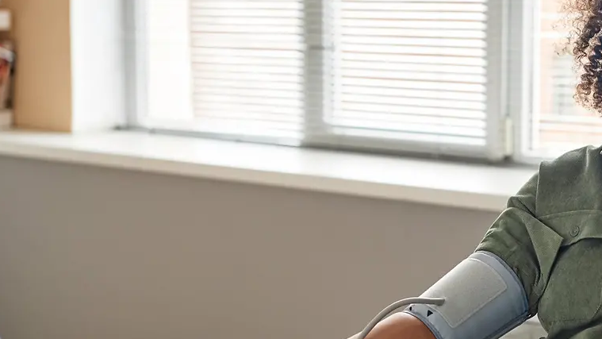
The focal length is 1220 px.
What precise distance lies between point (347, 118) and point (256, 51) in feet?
1.12

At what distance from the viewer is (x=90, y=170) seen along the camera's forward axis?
330 centimetres

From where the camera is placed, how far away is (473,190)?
8.30ft

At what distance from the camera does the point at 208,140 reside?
3.44 meters

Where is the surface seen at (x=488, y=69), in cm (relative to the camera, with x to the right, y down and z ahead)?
(44, -24, 286)

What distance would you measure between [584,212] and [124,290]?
5.84 ft

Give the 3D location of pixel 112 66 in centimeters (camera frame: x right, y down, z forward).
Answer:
(-54, -30, 361)

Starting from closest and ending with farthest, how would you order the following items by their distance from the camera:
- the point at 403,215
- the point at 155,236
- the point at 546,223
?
the point at 546,223 → the point at 403,215 → the point at 155,236

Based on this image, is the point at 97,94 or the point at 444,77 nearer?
the point at 444,77

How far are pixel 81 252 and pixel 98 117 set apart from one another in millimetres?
434

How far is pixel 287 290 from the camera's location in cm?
295

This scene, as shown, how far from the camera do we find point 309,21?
3.17m

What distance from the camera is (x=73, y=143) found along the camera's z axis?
334cm

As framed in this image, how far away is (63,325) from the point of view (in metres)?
3.42

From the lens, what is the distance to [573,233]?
173 centimetres

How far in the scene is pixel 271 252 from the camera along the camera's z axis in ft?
9.77

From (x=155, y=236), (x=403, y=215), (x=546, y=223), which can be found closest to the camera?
(x=546, y=223)

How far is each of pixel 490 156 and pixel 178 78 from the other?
1.06 m

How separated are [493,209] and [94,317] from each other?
51.9 inches

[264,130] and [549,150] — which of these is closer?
[549,150]

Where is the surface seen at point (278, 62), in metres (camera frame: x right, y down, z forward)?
(-0.06, -0.29, 3.29)

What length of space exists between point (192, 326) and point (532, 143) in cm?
99

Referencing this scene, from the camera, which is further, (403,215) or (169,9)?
(169,9)
